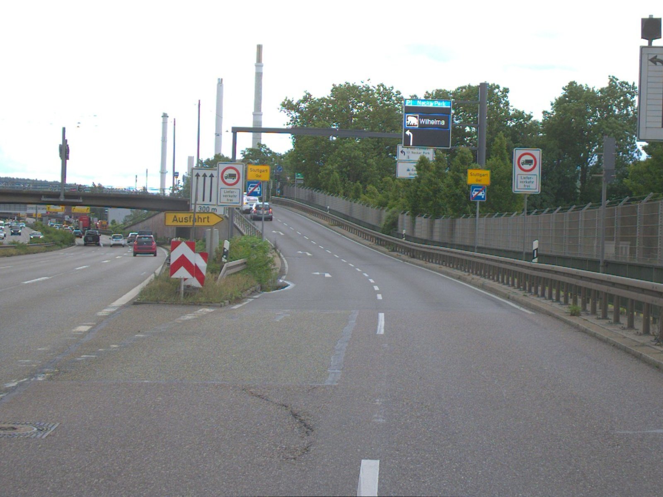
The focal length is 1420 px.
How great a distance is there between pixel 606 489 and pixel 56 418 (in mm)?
4721

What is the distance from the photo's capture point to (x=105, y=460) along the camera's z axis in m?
9.28

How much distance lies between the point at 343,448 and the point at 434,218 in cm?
6964

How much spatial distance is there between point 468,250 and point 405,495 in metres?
55.8

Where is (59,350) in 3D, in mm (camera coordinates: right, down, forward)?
(-3452, 1284, 18031)

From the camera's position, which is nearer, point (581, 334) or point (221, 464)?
point (221, 464)

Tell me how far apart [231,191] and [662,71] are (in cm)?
2481

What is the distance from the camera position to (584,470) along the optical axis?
30.4 feet

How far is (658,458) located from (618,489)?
4.68 ft

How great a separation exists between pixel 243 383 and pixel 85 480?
5574mm

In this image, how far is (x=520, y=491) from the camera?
848 centimetres

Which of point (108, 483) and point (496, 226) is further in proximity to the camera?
point (496, 226)

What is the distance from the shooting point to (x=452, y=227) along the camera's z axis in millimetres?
71786

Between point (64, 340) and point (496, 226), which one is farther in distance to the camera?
point (496, 226)

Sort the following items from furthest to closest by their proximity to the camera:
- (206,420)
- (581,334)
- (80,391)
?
(581,334) → (80,391) → (206,420)

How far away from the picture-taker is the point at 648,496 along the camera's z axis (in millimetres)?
8396

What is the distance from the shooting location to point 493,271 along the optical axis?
5032cm

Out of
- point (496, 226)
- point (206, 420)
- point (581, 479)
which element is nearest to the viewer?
point (581, 479)

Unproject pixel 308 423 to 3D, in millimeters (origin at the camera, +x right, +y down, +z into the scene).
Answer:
(-181, 1375, 11199)

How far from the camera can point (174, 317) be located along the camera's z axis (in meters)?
25.1

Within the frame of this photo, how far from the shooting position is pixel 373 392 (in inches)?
534

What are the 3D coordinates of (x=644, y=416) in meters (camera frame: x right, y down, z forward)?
(2.70, 1.44, 12.25)

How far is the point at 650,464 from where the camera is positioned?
31.4 ft
